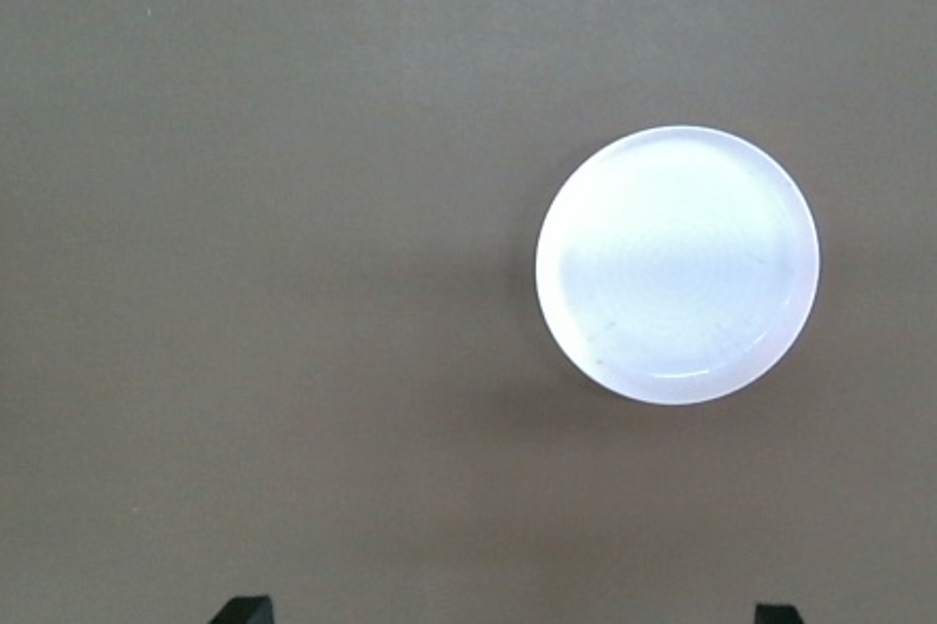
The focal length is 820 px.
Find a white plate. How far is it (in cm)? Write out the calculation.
Position in the image: (680, 239)
Opposite edges: (537, 265), (817, 265)
Size in the image = 817 - 537 = 280 px
True size ≈ 18.4 cm
Distance from the camera = focal length · true size / size in the image = 820 · 18.4 / 280 = 53.9 cm
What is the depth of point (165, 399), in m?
0.58
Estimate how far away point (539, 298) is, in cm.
55.7
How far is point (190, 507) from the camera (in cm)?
59.7
